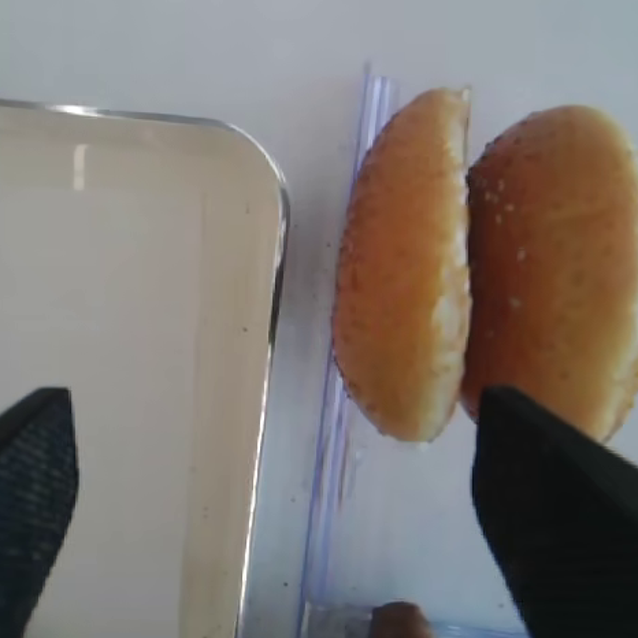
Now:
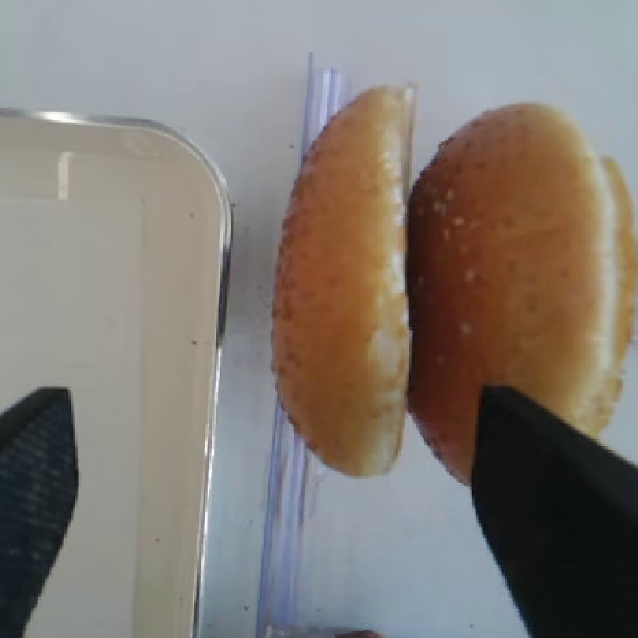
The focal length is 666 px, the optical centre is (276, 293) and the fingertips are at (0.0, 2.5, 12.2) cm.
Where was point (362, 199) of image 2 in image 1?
[428, 181]
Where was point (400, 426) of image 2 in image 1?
[456, 387]
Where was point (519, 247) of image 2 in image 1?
[567, 227]
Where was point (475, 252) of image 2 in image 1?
[526, 234]
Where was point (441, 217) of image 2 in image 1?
[493, 204]
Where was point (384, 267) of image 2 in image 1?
[448, 241]
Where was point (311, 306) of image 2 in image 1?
[378, 276]
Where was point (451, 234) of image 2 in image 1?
[502, 219]
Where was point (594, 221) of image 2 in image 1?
[635, 205]
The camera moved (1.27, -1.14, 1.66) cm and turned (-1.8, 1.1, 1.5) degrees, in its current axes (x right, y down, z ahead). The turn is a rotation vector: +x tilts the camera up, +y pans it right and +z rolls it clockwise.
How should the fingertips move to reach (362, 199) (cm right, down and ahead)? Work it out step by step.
In image 1: (428, 181)
Lens distortion: small
Corrected for the turn = (428, 181) rotated by (1.8, -1.1, -1.5) degrees = (412, 156)
Shift in x = 412 - 362 = 50 px
Pixels from centre = 412 - 276 = 136 px
Depth = (focal length * move right - pixels from centre * move ahead) / shift = (666 * 1.27 - 136 * 1.66) / 50 = (845.82 - 225.76) / 50 = 620.06 / 50 = 12.4 cm
Right of the camera = (x - centre x) * depth / focal length = (362 - 276) * 12.4 / 666 = 1.6 cm
Down from the camera = (y - centre y) * depth / focal length = (199 - 293) * 12.4 / 666 = -1.8 cm
Offset = (right, down, depth) - fingertips = (1.6, -1.8, 12.4) - (0.0, 2.5, 12.2) = (1.6, -4.3, 0.2) cm
Between the fingers? no
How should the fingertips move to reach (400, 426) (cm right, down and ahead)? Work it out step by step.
In image 1: (456, 387)
Lens distortion: small
Corrected for the turn = (456, 387) rotated by (1.8, -1.1, -1.5) degrees = (444, 361)
Shift in y = 361 - 426 = -65 px
Pixels from centre = 361 - 293 = 68 px
Depth = (focal length * move down - pixels from centre * move ahead) / shift = (666 * (-1.14) - 68 * 1.66) / (-65) = (-759.24 - 112.88) / (-65) = -872.12 / (-65) = 13.4 cm
Right of the camera = (x - centre x) * depth / focal length = (400 - 276) * 13.4 / 666 = 2.5 cm
Down from the camera = (y - centre y) * depth / focal length = (426 - 293) * 13.4 / 666 = 2.7 cm
Offset = (right, down, depth) - fingertips = (2.5, 2.7, 13.4) - (0.0, 2.5, 12.2) = (2.5, 0.2, 1.2) cm
Between the fingers? maybe
